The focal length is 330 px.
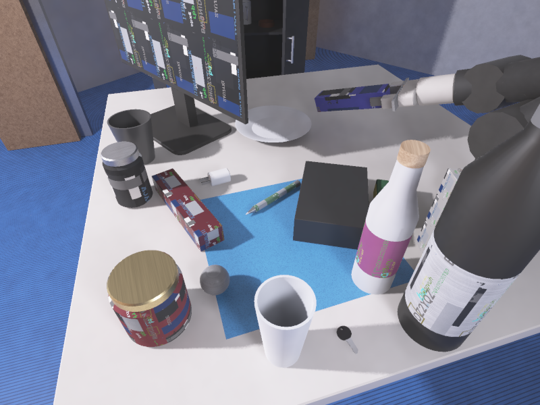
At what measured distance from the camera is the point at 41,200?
5.684 feet

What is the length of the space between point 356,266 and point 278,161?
33.4 cm

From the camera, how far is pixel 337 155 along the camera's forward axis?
754mm

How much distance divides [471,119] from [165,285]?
2659mm

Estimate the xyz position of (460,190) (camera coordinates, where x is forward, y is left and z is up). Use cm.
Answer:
(30.6, -17.6, 1.1)

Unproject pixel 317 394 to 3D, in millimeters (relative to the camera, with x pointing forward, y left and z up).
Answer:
(384, -55, -222)

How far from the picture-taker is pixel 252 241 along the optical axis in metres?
0.560

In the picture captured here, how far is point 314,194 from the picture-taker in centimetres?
57.2

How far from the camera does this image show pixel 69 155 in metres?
2.049

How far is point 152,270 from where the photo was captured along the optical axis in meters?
0.396

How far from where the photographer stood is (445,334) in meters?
0.393

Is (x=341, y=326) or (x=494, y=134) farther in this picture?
(x=494, y=134)

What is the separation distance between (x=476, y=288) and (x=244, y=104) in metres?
0.468

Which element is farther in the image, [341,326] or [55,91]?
[55,91]

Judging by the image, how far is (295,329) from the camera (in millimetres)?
327

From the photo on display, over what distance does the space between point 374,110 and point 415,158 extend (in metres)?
0.632

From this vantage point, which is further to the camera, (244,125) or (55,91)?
(55,91)
